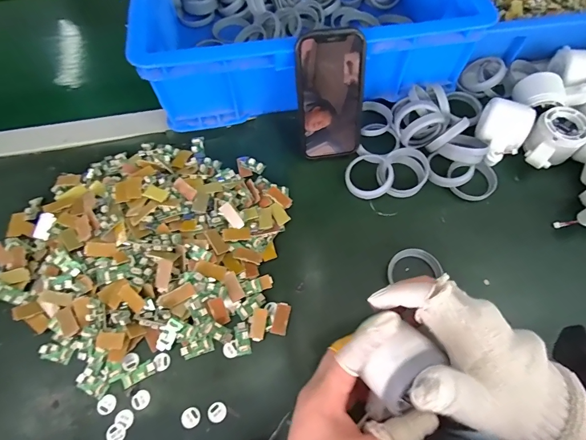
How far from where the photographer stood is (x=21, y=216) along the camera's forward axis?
44.8 cm

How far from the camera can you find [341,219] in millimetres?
453

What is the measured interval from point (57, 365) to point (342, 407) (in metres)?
0.30

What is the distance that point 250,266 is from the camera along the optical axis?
0.40 meters

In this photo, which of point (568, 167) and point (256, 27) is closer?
point (568, 167)

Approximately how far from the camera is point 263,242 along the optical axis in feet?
1.35

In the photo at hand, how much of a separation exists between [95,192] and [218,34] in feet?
1.05

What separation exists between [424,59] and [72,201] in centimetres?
47.7

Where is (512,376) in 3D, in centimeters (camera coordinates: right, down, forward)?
(14.4, 10.3, 23.0)

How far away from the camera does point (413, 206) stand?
436mm

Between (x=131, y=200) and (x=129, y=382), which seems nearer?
(x=129, y=382)

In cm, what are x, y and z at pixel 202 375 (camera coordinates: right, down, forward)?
(-9.0, 15.6, 36.0)

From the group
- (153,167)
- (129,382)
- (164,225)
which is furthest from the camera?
(153,167)

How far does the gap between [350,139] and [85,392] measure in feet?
1.32

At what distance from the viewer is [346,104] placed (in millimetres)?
426

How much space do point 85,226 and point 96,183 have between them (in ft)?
0.23

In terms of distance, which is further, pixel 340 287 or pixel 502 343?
pixel 340 287

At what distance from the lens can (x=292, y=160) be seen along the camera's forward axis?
19.34 inches

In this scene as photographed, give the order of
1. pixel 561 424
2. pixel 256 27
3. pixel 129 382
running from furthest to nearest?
1. pixel 256 27
2. pixel 129 382
3. pixel 561 424

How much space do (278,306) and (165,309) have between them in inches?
4.57

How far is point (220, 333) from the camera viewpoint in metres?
0.37

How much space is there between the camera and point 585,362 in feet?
0.85

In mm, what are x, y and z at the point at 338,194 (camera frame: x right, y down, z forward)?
(59, -33, 456)
